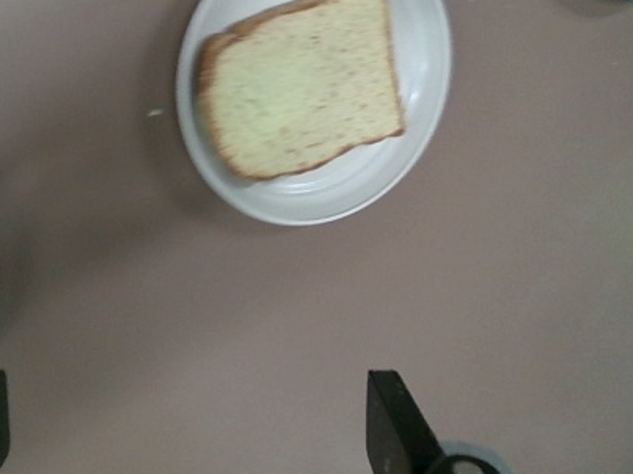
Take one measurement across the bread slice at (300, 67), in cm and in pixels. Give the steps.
Physical size ≈ 11.2 cm
Opposite edges: (279, 7), (333, 158)
Size in pixels = √((333 − 279)² + (158 − 7)²) = 160 px
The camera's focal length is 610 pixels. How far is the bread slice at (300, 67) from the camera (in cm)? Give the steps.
Distance = focal length × physical size / size in pixels = 610 × 11.2 / 160 = 42.7 cm
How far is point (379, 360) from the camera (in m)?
0.521
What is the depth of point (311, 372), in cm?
49.6
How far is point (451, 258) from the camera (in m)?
0.520
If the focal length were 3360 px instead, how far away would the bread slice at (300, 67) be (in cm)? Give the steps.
Distance = focal length × physical size / size in pixels = 3360 × 11.2 / 160 = 235.2 cm
